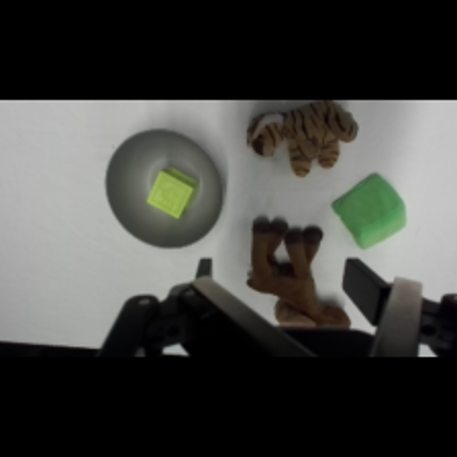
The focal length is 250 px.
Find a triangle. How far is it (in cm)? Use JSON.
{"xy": [370, 211], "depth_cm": 36.2}
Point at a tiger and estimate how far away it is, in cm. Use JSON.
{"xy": [305, 133], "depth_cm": 31.8}
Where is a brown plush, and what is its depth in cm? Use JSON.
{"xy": [286, 274], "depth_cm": 40.7}
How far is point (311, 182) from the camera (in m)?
0.399
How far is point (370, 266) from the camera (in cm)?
43.9
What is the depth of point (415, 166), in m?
0.379
